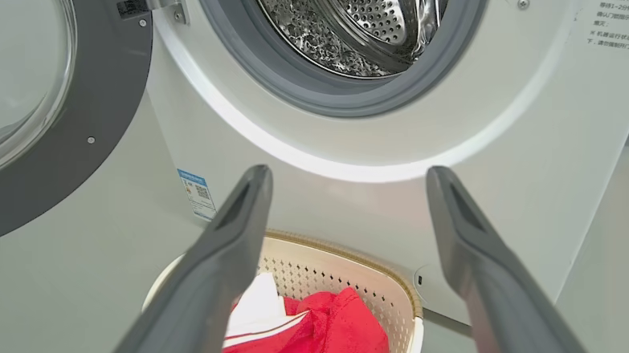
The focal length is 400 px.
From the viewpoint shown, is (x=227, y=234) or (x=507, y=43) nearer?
(x=227, y=234)

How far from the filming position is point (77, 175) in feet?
1.404

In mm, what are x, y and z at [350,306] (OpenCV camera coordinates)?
(40, 143, 453)

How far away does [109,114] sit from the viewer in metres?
0.426

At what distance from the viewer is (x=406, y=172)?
0.404 meters

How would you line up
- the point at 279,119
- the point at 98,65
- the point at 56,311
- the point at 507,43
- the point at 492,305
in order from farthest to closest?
the point at 56,311, the point at 279,119, the point at 98,65, the point at 507,43, the point at 492,305

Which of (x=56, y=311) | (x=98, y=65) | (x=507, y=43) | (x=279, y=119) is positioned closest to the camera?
(x=507, y=43)

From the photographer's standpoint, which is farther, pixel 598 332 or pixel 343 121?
pixel 598 332

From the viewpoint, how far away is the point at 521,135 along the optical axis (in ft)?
1.025

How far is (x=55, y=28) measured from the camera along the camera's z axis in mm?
351

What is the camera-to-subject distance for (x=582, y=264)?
1.944 feet

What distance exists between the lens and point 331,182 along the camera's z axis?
0.461 m

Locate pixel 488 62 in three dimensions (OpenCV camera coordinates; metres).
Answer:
(0.140, -0.092, 0.308)

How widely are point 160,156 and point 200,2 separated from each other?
0.521 meters

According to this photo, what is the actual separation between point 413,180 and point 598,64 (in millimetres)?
189

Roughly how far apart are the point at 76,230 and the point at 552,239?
0.743 meters

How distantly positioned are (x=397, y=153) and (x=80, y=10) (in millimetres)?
335

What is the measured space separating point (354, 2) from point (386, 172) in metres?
0.414

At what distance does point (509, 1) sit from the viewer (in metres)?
0.273

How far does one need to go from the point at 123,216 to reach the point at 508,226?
2.135 feet

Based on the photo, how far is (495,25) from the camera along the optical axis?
289 mm

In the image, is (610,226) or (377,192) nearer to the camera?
(377,192)

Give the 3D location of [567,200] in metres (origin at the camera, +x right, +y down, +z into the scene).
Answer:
(0.214, 0.021, 0.330)
